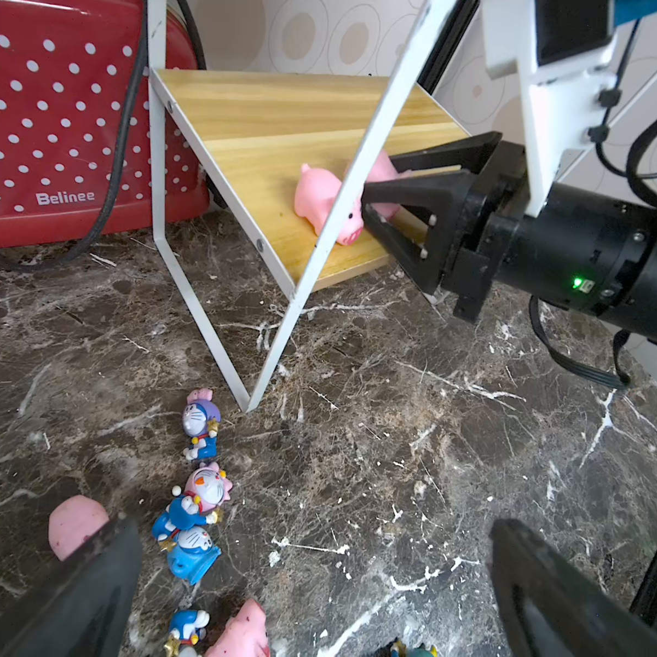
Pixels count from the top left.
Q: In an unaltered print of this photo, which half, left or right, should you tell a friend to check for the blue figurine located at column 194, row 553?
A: Left
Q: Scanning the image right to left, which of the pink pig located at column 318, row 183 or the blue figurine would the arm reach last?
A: The blue figurine
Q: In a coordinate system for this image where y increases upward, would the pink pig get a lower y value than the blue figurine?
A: No
